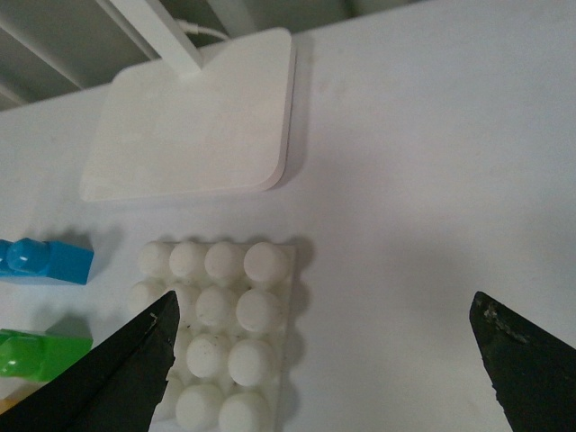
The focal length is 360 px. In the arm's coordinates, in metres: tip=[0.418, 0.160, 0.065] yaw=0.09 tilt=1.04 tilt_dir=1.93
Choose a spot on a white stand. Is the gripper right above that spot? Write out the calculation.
White stand: pixel (202, 132)
Where the gripper would land: (388, 350)
Error right in the picture ≈ -0.132 m
Error up in the picture ≈ 0.177 m
Picture right, in the arm's axes = (cos(yaw), sin(yaw)) = (cos(0.09), sin(0.09)) = (0.996, 0.090)
Picture up, in the arm's axes = (-sin(yaw), cos(yaw)) = (-0.090, 0.996)
Move = error right · picture right + error up · picture up = -0.132 · (0.996, 0.090) + 0.177 · (-0.090, 0.996) = (-0.147, 0.164) m
New position = tip + move = (0.418, 0.160) + (-0.147, 0.164) = (0.271, 0.324) m
Length of the move = √((-0.147)² + 0.164²) = 0.220 m
Lined up (within 0.02 m)? 0.220 ≥ 0.02, so no
